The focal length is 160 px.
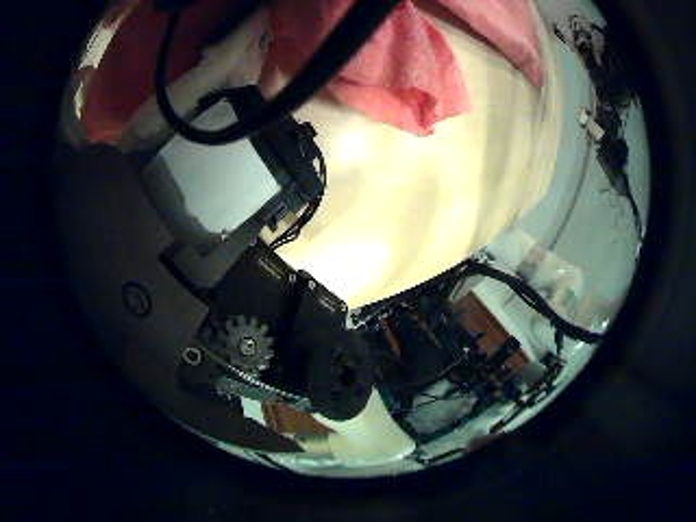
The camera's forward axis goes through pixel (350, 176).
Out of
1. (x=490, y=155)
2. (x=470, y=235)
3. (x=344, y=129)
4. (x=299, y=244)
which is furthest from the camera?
(x=470, y=235)

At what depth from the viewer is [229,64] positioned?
66 millimetres

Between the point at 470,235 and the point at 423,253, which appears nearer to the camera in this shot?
the point at 423,253

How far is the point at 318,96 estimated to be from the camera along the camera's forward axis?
8.8 cm

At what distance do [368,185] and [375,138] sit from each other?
0.035m

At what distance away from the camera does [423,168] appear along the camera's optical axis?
128 millimetres

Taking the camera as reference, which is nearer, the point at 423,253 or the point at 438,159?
the point at 438,159

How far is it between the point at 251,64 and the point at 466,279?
131.6cm

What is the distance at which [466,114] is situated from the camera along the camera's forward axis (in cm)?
12.3

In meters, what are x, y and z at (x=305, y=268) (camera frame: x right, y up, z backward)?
(-0.040, -0.083, -0.133)

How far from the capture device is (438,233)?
0.171 metres

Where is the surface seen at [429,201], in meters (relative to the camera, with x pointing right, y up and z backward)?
(0.074, -0.024, -0.145)

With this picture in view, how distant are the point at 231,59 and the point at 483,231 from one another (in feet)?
1.192

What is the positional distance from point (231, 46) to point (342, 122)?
0.082 m

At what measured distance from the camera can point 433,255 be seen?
18.8cm

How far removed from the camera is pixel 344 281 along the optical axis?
6.11 inches

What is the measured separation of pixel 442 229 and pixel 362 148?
0.142 meters

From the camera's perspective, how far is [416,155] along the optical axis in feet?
0.400

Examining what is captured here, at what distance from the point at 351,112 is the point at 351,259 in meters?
0.127

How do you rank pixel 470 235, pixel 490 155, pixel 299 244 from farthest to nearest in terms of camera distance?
1. pixel 470 235
2. pixel 490 155
3. pixel 299 244

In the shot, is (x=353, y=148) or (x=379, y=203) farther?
(x=379, y=203)

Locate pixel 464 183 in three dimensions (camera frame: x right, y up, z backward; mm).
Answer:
(121, -8, -153)

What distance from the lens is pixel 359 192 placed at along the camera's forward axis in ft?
0.391
